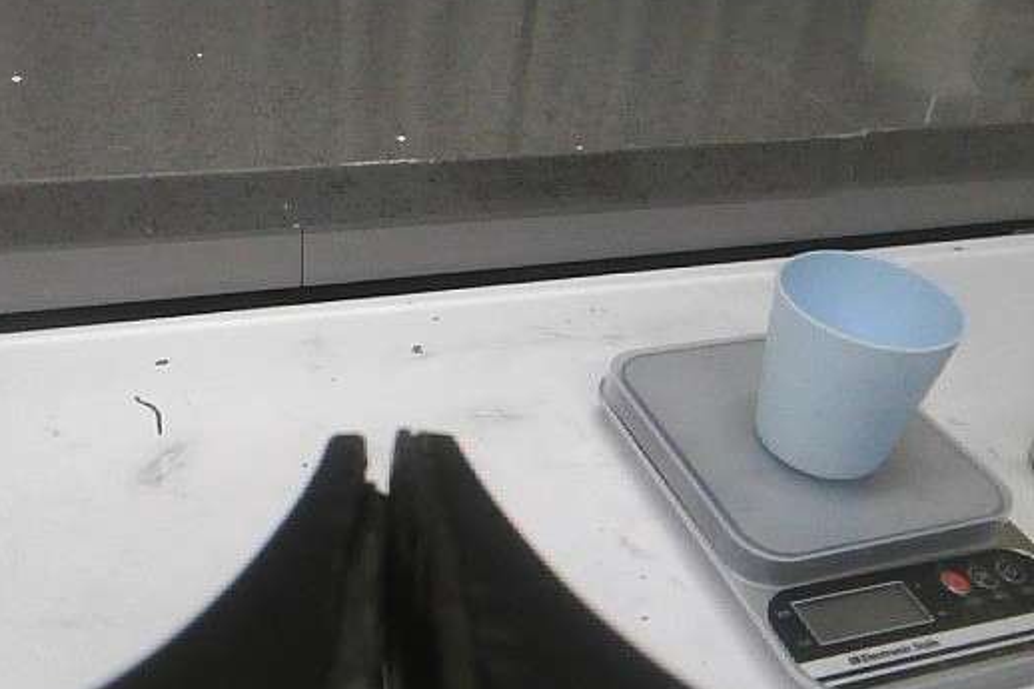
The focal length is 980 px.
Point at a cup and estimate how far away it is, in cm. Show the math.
Position in the image: (871, 384)
Endpoints: (834, 478), (878, 259)
Apparent size = √((878 − 834)² + (478 − 259)²) = 223 px
True size ≈ 10.0 cm
Distance = focal length × true size ÷ apparent size = 980 × 10.0 ÷ 223 = 43.9 cm
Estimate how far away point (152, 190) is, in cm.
54.5
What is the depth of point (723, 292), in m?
0.648
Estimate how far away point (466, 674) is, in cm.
7.2
